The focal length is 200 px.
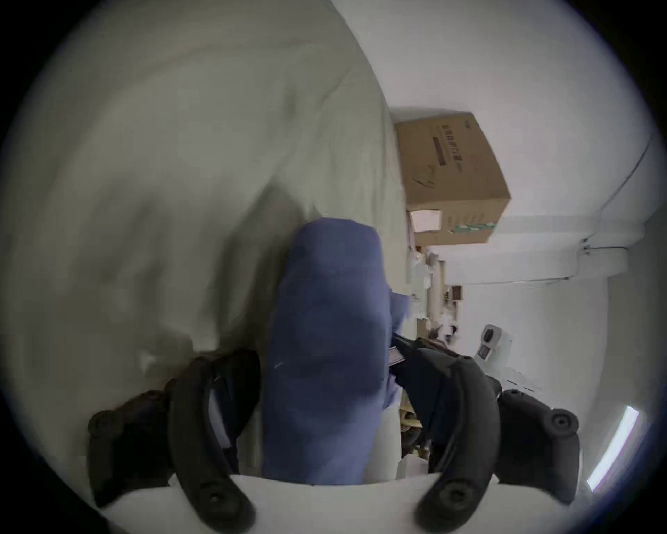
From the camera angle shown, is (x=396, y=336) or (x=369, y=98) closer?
(x=396, y=336)

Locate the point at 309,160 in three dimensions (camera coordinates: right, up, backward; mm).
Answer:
(-19, 80, -134)

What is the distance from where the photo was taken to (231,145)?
0.245ft

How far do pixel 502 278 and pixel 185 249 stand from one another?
3.440 m

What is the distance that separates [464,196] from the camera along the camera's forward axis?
67.4 cm

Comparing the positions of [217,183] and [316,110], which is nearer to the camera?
[217,183]

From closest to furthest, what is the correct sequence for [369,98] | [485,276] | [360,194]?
[360,194], [369,98], [485,276]

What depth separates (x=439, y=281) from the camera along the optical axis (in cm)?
126.5

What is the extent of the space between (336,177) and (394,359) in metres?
0.184

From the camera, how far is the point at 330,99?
170 mm

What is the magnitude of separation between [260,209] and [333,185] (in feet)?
0.304

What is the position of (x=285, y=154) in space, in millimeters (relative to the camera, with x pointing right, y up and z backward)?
(-31, 71, -110)

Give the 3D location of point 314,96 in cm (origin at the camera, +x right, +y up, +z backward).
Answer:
(-1.8, 16.3, -14.1)

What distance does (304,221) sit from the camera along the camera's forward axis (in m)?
0.129

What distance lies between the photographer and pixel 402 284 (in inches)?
22.92

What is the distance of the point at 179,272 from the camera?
0.197 ft

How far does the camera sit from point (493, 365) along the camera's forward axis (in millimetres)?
132

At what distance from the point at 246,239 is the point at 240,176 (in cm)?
3.1

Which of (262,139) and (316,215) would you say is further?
(316,215)

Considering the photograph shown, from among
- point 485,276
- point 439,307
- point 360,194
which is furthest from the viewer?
point 485,276

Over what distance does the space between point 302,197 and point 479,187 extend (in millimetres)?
877

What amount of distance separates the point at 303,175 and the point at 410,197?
783 mm

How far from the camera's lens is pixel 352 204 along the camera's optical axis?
0.681 feet
